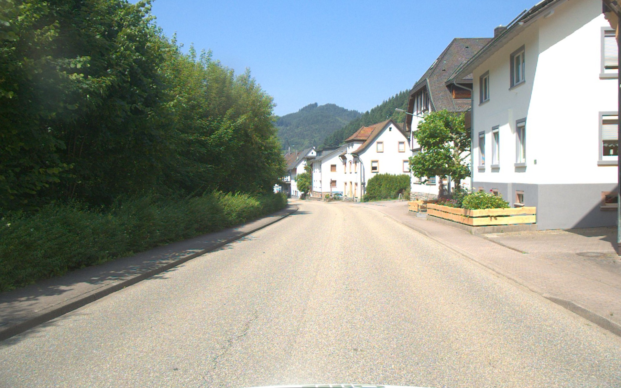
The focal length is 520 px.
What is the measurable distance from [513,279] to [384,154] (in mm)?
70024

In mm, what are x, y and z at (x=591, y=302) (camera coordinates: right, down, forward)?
(3742, 1439, 7089)

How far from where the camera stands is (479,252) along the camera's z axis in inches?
537

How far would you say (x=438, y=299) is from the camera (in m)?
7.82

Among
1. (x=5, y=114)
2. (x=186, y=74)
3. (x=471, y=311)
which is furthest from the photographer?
(x=186, y=74)

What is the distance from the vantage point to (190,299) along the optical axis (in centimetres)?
817

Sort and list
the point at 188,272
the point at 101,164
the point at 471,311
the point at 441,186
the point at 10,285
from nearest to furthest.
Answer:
the point at 471,311 < the point at 10,285 < the point at 188,272 < the point at 101,164 < the point at 441,186

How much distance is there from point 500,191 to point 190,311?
18620 millimetres

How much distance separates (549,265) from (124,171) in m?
14.6

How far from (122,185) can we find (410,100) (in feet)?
106

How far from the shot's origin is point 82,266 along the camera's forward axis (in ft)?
36.7

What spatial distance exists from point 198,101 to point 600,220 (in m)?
21.6

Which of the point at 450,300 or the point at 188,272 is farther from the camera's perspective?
the point at 188,272

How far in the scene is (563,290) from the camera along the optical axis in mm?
8246

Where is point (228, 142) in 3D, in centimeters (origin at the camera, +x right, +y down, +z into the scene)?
(-521, -275, 3127)

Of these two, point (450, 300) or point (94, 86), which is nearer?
point (450, 300)

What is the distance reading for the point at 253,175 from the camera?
42.2 metres

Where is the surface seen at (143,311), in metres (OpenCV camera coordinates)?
(-2.48, 1.66, 7.54)

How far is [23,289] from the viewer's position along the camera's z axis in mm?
8826

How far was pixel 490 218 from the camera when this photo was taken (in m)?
19.0

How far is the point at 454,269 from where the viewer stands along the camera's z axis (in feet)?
36.1

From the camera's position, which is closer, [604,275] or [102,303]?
[102,303]

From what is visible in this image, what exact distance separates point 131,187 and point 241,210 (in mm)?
7280
